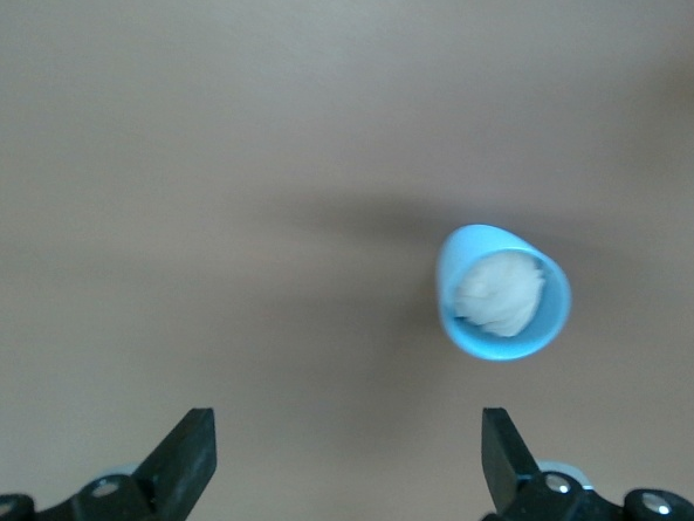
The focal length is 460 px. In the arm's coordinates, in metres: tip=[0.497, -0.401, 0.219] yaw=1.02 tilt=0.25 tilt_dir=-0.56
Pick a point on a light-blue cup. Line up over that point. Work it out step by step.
Light-blue cup: at (469, 244)
Going straight down, the gripper lands at: (365, 230)
Error right in the picture ≈ 0.076 m
Error up in the picture ≈ 0.006 m, after correcting for the viewing angle (in raw pixels, the point is below the landing spot)
Picture right, in the arm's axes = (cos(yaw), sin(yaw)) = (cos(1.02), sin(1.02)) = (0.523, 0.852)
Picture up, in the arm's axes = (-sin(yaw), cos(yaw)) = (-0.852, 0.523)
Move = error right × picture right + error up × picture up = 0.076 × (0.523, 0.852) + 0.006 × (-0.852, 0.523) = (0.035, 0.068) m
Target = tip + move = (0.497, -0.401) + (0.035, 0.068) = (0.532, -0.333) m
Distance to move = √(0.035² + 0.068²) = 0.076 m
Lined up before the move (within 0.02 m)? 0.076 ≥ 0.02, so no
